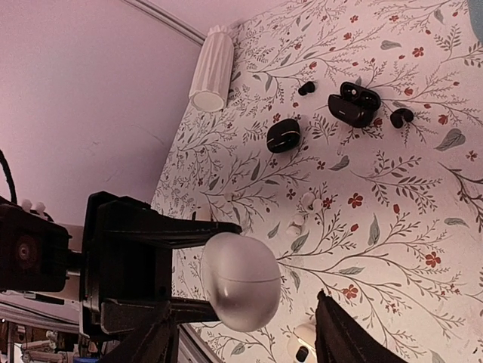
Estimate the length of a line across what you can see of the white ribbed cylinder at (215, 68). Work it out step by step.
Actual size ~ 7.6 cm
Edge pixels: (196, 66), (231, 71)
Apparent size = sqrt((231 - 196)**2 + (71 - 66)**2) = 35 px
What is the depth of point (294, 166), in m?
0.340
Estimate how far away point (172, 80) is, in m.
0.750
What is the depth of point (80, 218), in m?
0.634
